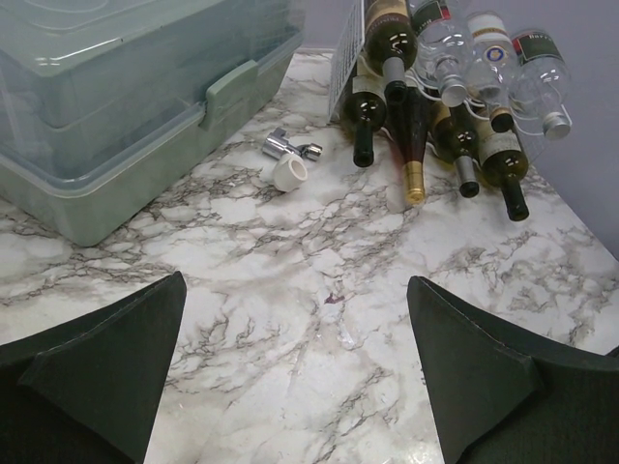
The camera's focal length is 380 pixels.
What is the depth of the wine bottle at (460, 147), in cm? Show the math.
Real size: about 7.0 cm
Edges: (436, 154), (478, 143)
Size in pixels = sqrt((478 - 436)^2 + (154 - 143)^2) = 43 px
Distance = focal length * real size / size in pixels = 380 * 7.0 / 43 = 61.9 cm
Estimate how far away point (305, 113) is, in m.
0.634
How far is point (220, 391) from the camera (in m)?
0.353
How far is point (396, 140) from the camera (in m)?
0.627
